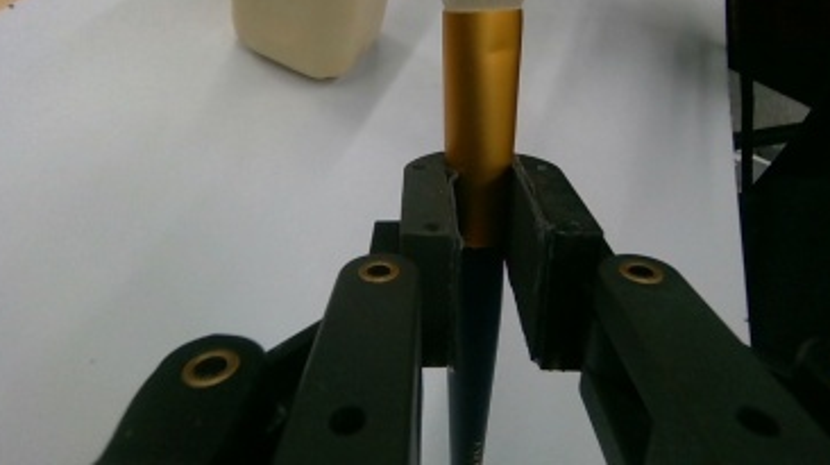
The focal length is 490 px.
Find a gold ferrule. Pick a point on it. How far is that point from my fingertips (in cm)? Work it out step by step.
Where the fingertips would meet: at (473, 220), depth ≈ 11.2 cm
Gold ferrule: at (479, 32), depth ≈ 8.2 cm
Forward = object depth - fingertip depth = 8.2 - 11.2 = -3.0 cm
Right of the fingertips ≈ -0.2 cm
Down from the fingertips ≈ -3.3 cm
Distance = √(forward² + right² + down²) = √((-3.0)² + (-0.2)² + (-3.3)²) = 4.5 cm
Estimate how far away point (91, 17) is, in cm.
31.7
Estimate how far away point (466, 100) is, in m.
0.085
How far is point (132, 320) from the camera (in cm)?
22.4
